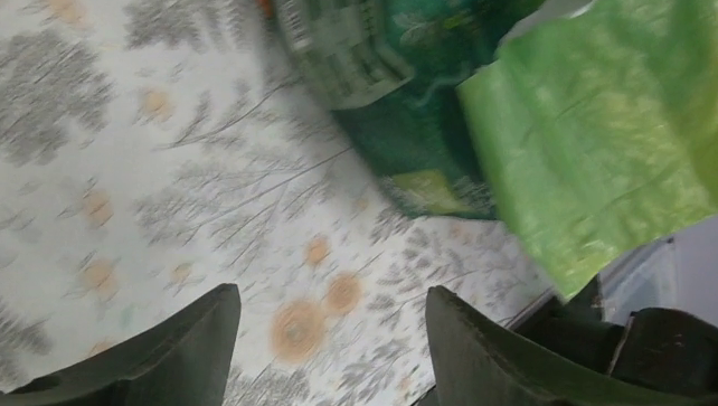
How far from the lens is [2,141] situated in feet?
0.69

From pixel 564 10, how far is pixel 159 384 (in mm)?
174

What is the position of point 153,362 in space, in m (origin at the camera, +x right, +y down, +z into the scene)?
(-0.036, 0.028, 0.082)

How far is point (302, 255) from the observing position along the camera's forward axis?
30.8 centimetres

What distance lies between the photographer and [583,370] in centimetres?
8.5

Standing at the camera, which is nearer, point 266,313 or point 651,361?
point 266,313

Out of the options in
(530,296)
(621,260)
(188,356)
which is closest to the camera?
(188,356)

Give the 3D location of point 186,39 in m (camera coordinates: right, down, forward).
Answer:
(-0.093, -0.088, 0.259)

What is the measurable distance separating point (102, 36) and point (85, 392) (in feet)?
0.72

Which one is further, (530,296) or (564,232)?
(530,296)

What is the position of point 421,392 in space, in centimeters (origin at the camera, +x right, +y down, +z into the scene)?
(5.0, 15.2, 37.9)

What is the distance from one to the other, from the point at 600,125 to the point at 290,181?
0.17 metres

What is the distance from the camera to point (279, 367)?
0.980 feet

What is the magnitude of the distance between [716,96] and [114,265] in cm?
27.3

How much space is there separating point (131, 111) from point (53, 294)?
0.10 metres

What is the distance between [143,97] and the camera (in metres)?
0.25

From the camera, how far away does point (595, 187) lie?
8.46 inches

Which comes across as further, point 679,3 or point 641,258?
point 641,258

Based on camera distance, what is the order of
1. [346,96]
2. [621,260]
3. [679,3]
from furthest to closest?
[621,260] > [346,96] > [679,3]

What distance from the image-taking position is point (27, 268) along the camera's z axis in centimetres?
21.5

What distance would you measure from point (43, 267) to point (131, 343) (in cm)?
16.4

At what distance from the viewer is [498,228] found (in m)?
0.43

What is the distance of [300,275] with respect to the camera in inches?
12.08
